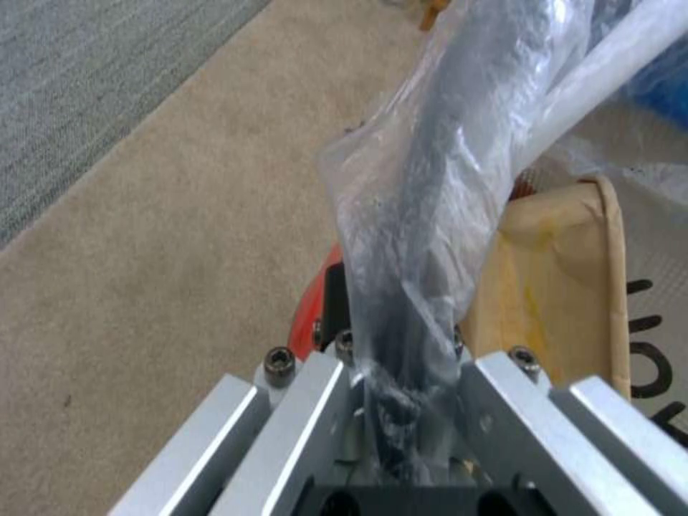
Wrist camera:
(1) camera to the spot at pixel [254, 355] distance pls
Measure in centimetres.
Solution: About 44.0 cm.
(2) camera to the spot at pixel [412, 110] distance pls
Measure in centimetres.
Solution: About 11.0 cm.
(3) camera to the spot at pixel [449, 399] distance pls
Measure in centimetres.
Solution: About 9.1 cm.
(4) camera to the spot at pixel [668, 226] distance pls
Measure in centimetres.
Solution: About 15.5 cm.
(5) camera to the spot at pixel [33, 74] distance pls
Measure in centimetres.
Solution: About 56.4 cm.
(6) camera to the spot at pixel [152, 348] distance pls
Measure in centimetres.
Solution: About 41.0 cm.
